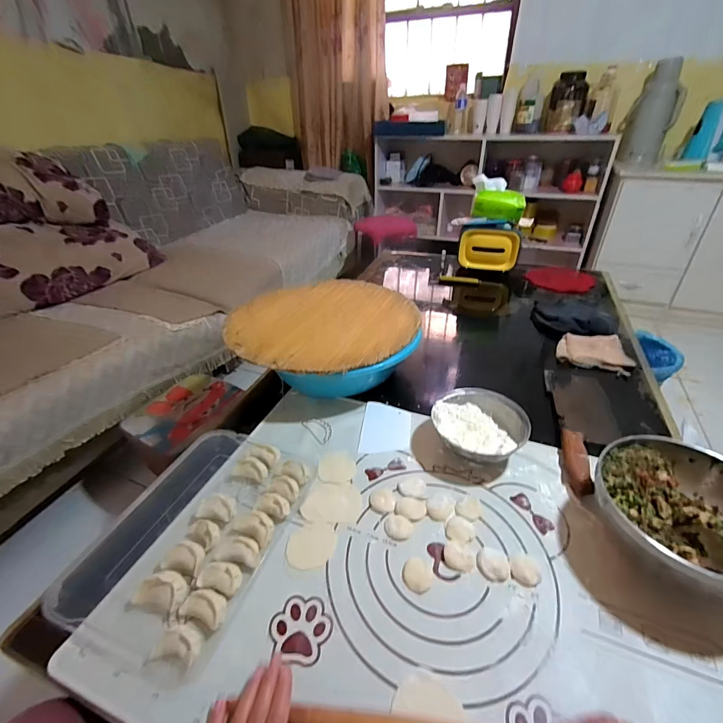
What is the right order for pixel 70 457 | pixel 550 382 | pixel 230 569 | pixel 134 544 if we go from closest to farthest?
pixel 230 569 → pixel 134 544 → pixel 550 382 → pixel 70 457

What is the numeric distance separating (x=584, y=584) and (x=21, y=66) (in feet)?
7.685

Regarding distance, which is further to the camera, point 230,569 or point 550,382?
point 550,382

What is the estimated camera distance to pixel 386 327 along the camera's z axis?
2.503ft

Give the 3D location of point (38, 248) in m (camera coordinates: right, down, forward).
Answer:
(-1.085, -0.380, 1.265)

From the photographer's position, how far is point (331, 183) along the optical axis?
2273 mm

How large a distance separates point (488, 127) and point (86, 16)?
2158mm

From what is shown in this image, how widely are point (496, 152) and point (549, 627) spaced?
9.073 feet

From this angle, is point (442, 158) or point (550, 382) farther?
point (442, 158)

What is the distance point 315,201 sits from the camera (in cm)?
233.7

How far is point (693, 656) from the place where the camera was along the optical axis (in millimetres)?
391

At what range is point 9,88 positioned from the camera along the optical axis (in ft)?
4.727

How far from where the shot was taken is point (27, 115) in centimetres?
152.9

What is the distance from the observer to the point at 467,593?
0.447 meters

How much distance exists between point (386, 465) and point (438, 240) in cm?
228.6

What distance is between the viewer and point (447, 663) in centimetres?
39.0

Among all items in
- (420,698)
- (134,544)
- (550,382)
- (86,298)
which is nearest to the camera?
(420,698)

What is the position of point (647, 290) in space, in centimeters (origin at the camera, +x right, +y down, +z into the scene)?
(176.8, -43.9, 232.7)

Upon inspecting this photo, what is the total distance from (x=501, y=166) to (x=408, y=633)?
2796 millimetres

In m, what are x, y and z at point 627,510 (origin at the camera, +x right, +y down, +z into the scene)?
(0.308, 0.172, 0.436)

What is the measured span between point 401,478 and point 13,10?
2.123 metres

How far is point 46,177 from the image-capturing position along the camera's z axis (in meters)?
1.293

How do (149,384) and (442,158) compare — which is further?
(442,158)
